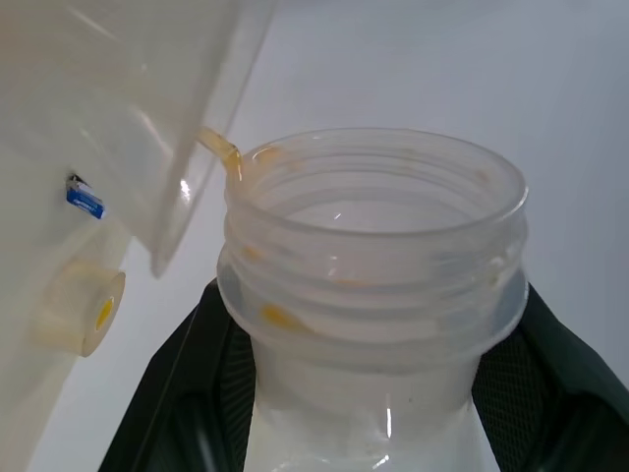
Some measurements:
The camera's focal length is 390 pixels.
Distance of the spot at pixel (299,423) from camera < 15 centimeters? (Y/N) Y
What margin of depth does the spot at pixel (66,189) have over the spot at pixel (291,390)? approx. 31.7 centimeters
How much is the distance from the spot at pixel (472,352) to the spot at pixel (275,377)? approx. 3.6 centimeters
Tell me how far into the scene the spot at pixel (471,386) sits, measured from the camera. approx. 7.7 centimeters
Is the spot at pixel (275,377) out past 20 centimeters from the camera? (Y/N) N
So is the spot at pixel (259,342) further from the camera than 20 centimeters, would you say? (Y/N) N
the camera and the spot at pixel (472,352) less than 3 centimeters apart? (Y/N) N
